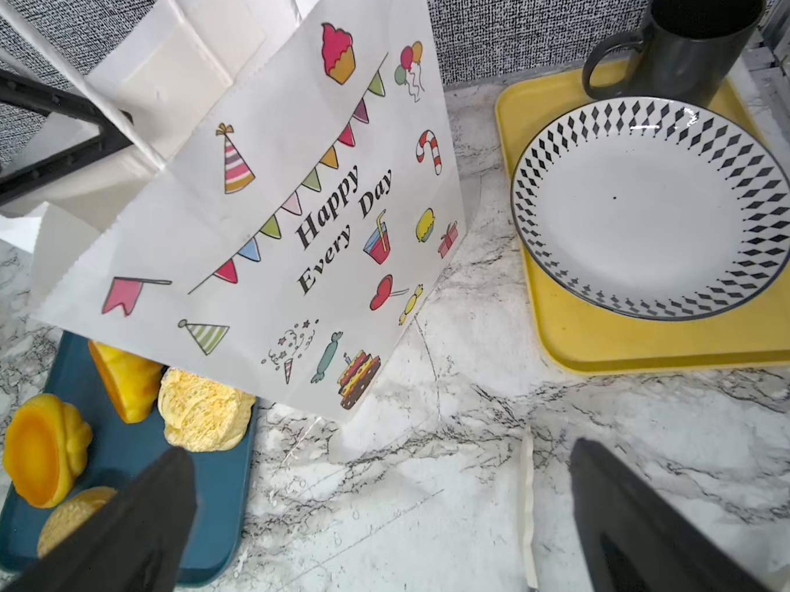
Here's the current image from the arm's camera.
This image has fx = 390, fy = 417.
If the patterned plate at column 651, row 203 were dragged vertically to the bottom of the photo, would the bottom-right quarter contain it?
Yes
Does moving the yellow tray at column 682, row 347 to the image centre require increasing its x-coordinate?
No
